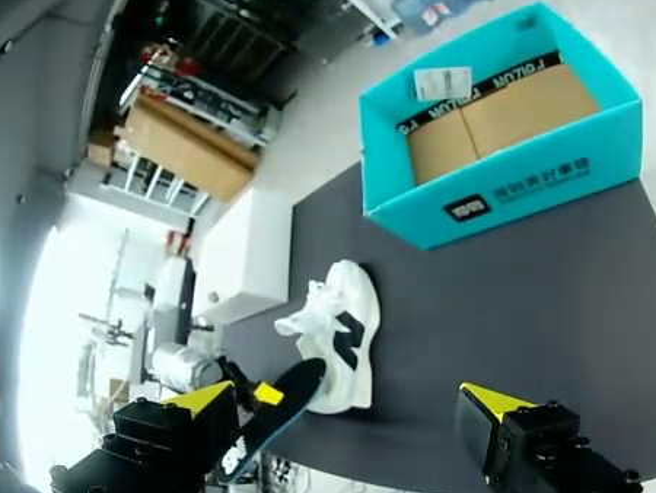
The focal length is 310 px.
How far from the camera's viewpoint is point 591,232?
0.308m

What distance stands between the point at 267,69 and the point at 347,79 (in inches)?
93.51

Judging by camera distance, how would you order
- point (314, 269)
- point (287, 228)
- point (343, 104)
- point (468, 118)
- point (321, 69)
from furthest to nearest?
1. point (321, 69)
2. point (343, 104)
3. point (287, 228)
4. point (314, 269)
5. point (468, 118)

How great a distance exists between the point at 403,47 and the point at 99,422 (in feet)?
17.834

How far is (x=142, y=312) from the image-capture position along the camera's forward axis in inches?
142.20

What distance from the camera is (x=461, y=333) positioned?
419 mm

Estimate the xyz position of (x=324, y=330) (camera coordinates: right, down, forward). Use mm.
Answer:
(-7, 139, 502)

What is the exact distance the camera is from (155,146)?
3.148 metres

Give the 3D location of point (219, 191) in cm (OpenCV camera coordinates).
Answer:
(-140.0, -72.3, 378.1)

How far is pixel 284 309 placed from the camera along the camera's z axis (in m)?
0.789

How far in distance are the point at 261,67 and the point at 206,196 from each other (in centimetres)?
225.2

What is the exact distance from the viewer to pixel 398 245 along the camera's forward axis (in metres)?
0.570

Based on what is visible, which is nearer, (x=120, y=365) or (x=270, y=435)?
(x=270, y=435)

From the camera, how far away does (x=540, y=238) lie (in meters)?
0.368

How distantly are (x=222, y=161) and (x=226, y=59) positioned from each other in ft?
6.741

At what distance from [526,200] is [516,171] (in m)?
0.073

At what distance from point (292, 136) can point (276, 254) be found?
2.578 metres

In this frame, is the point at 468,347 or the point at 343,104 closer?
the point at 468,347

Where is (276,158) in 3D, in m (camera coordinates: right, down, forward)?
(-0.557, -0.949, 3.188)

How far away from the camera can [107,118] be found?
11.804ft

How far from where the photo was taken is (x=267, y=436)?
36.7cm

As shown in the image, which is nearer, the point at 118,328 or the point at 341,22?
the point at 118,328

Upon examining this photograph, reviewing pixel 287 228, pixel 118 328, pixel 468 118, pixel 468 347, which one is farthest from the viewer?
pixel 118 328
